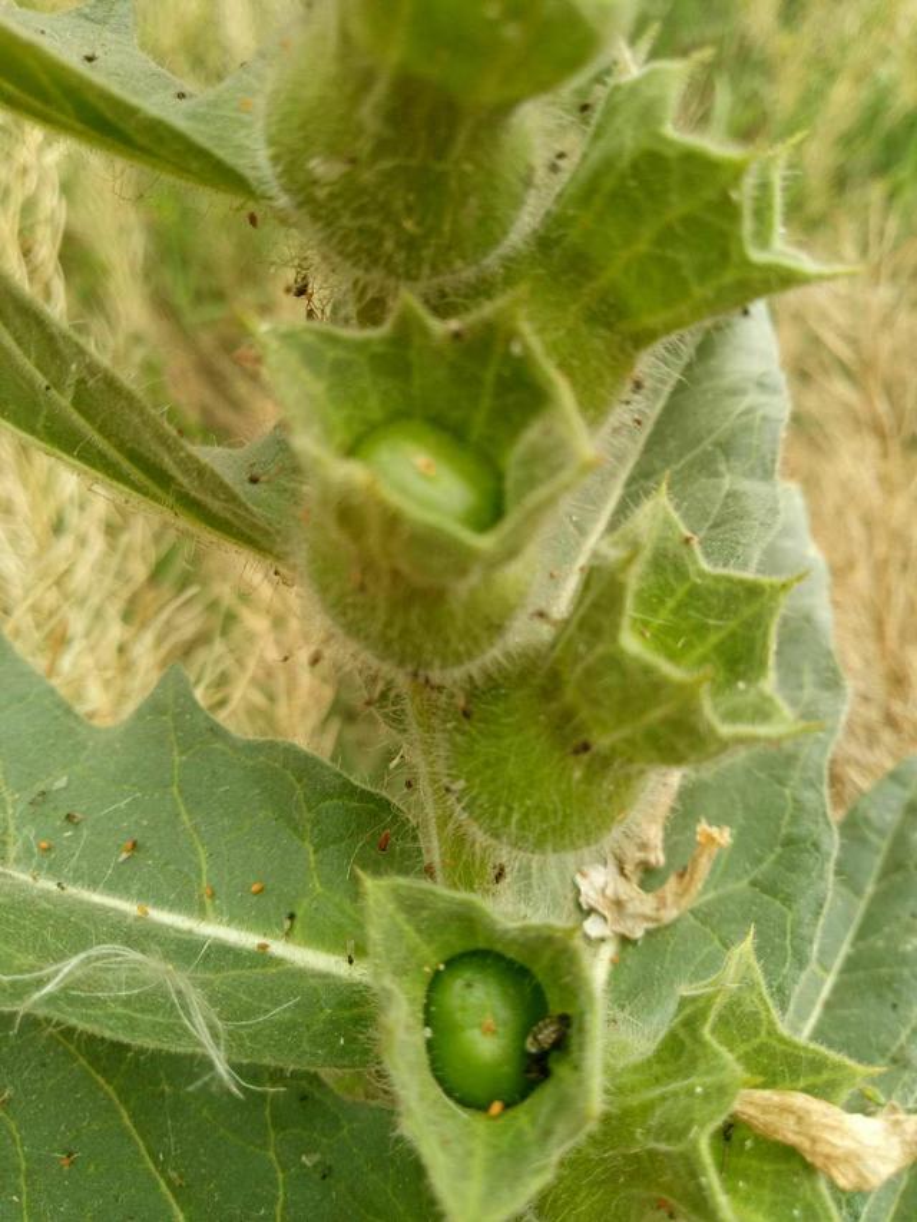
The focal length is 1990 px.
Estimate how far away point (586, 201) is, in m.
0.124
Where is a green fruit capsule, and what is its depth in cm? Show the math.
Pixel: (483, 1029)
Opposite edges: (483, 950), (483, 1110)
Size in the image = 1110 - 950 = 160 px
Real size ≈ 1.0 cm
Distance = focal length × real size / size in the image = 1990 × 1.0 / 160 = 12.4 cm
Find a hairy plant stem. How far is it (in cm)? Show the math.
Pixel: (434, 798)
Opposite edges: (411, 681), (459, 890)
Size in the image = √((459 - 411)² + (890 - 681)²) = 214 px
Real size ≈ 1.5 cm
Distance = focal length × real size / size in the image = 1990 × 1.5 / 214 = 13.9 cm
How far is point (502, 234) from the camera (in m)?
0.122
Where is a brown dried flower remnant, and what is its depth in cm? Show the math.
Pixel: (641, 904)
Opposite edges: (583, 923), (730, 841)
Size in the image = √((730 - 583)² + (923 - 841)²) = 168 px
Real size ≈ 1.4 cm
Distance = focal length × real size / size in the image = 1990 × 1.4 / 168 = 16.6 cm
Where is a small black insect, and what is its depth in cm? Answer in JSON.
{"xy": [545, 1043], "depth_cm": 12.5}
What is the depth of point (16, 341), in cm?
14.4
